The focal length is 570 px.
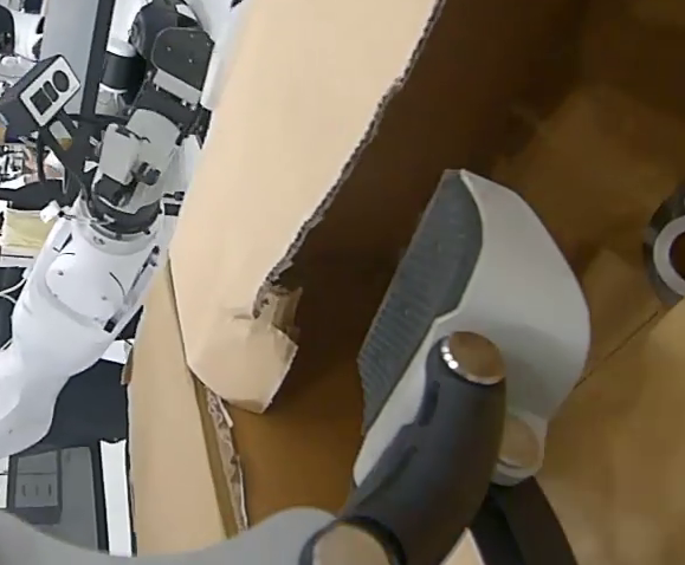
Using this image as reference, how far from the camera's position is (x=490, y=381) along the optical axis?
8.5cm

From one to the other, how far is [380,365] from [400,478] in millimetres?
27

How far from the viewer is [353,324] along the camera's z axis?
1.006 feet

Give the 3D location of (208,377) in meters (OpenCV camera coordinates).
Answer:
(-0.055, 0.042, 0.246)

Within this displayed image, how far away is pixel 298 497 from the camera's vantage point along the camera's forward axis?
243mm

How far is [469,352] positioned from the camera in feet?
0.282

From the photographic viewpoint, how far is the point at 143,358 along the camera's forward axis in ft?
1.040

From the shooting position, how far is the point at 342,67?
15.4 centimetres

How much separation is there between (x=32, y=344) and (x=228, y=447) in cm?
39.6

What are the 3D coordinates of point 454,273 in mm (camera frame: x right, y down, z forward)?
(16, -1, 95)

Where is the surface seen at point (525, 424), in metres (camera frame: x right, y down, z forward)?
(0.024, 0.019, 0.095)

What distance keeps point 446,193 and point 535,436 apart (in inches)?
1.53

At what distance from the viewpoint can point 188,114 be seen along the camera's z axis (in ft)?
1.316

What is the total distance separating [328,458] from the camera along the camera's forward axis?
10.20 inches

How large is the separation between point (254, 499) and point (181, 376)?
2.48 inches

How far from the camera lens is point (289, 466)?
9.82 inches
